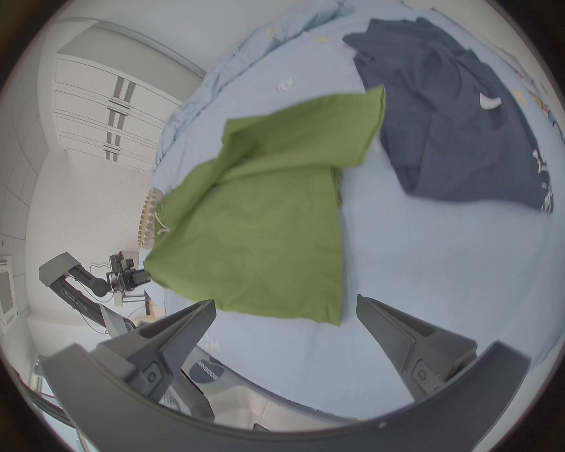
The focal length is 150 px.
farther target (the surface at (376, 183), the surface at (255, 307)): The surface at (255, 307)
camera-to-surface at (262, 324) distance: 196 mm
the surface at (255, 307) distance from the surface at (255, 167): 192 mm
